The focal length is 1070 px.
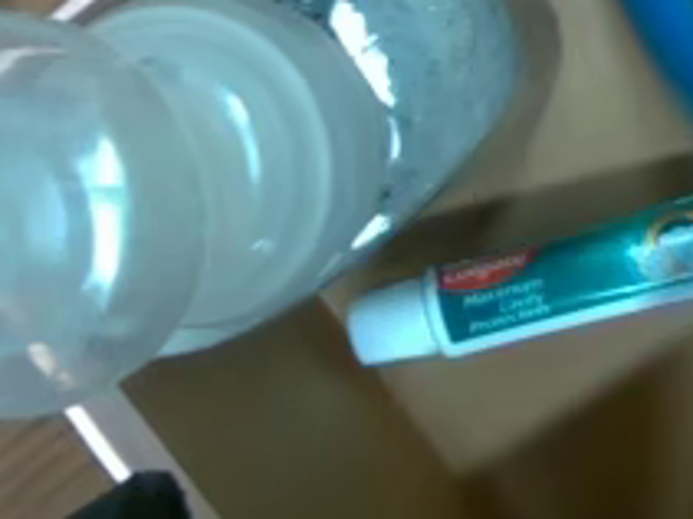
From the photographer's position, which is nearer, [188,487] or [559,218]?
[188,487]

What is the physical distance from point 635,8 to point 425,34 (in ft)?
0.337

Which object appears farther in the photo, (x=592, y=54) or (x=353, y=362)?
(x=353, y=362)

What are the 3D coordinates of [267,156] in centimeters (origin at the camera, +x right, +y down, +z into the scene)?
(-0.9, -1.2, 12.9)

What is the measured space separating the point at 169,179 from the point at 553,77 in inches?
6.30

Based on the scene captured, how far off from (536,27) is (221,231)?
13.9 cm

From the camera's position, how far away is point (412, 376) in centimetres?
26.8

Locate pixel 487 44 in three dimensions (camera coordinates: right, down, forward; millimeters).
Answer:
(20, -31, 152)

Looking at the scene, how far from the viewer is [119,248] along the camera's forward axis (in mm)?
99

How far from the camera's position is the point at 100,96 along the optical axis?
0.098 m

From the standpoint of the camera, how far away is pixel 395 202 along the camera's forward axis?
15.0cm

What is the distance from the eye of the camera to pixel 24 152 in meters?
0.097

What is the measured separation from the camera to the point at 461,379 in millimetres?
265

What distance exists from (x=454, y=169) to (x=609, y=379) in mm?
115

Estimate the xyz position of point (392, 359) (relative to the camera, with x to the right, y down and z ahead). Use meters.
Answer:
(0.012, 0.023, 0.257)

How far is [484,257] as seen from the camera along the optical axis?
246 mm

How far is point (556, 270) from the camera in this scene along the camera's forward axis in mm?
233

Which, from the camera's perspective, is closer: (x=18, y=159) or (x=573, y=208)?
(x=18, y=159)

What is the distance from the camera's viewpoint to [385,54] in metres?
0.141

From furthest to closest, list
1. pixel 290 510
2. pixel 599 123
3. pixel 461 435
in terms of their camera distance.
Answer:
pixel 461 435, pixel 599 123, pixel 290 510

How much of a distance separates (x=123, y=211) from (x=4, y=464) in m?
0.221

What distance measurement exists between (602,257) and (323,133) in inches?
4.52

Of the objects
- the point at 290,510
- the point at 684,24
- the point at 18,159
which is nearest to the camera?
the point at 18,159
